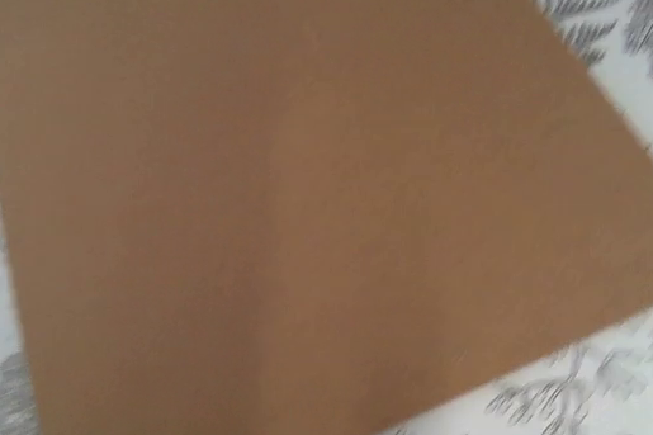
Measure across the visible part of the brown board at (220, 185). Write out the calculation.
Real span ≈ 30.2 cm
Edge pixels: (14, 281), (551, 32)
Apparent span = sqrt((551 - 14)^2 + (281 - 32)^2) = 592 px
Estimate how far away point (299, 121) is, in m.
0.26
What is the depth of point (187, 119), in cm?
29.1
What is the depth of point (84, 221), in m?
0.30
